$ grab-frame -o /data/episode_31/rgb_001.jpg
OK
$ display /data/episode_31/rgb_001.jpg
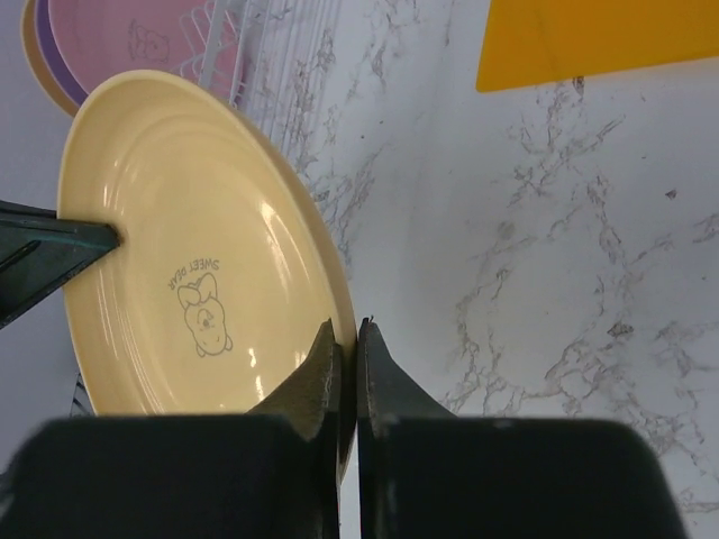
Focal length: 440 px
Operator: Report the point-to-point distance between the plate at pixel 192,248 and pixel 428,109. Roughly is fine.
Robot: 25 centimeters
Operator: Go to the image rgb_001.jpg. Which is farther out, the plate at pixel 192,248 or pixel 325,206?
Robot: Pixel 325,206
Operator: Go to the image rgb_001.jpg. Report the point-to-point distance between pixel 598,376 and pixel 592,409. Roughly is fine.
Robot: 2 centimeters
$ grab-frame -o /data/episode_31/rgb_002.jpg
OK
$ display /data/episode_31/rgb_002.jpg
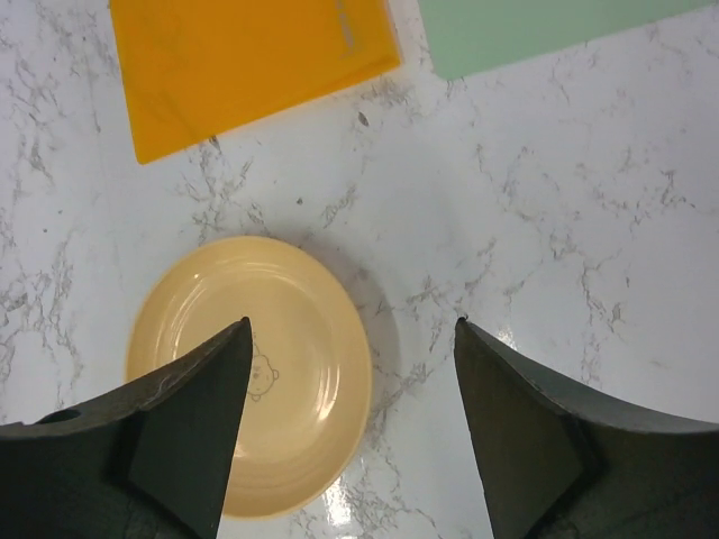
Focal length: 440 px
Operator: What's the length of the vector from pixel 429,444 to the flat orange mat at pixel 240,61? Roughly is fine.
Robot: 34 centimeters
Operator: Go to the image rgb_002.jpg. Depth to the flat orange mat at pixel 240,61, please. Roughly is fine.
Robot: 37 centimeters
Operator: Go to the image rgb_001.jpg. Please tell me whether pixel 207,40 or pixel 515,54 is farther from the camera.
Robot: Pixel 207,40
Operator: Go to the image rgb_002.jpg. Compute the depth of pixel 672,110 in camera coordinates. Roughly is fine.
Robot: 29 centimeters
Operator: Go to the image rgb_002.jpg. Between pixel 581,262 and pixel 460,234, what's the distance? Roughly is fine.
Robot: 8 centimeters
